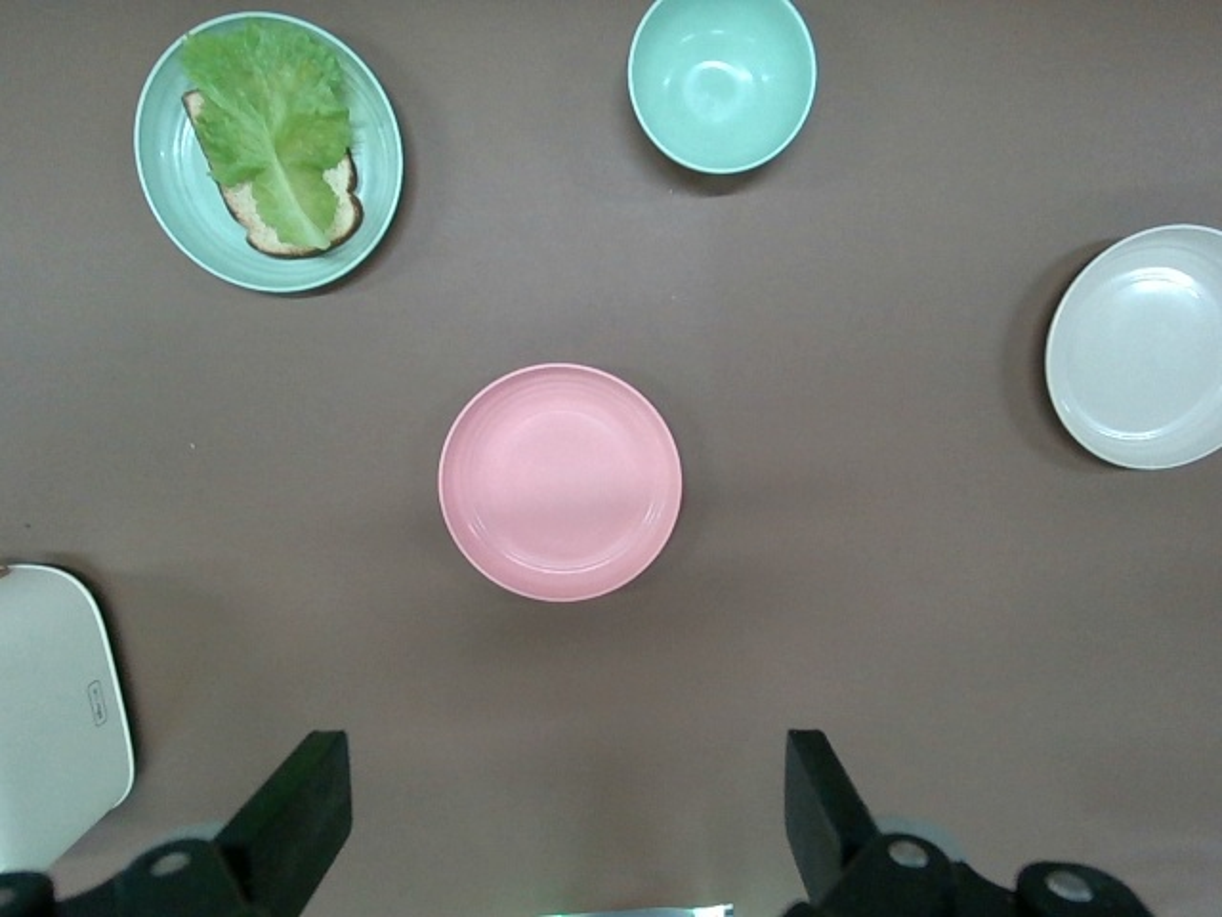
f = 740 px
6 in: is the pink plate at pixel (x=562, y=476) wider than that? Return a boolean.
True

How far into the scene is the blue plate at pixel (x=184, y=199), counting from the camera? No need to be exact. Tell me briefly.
The blue plate at pixel (x=184, y=199) sits about 22 in away.

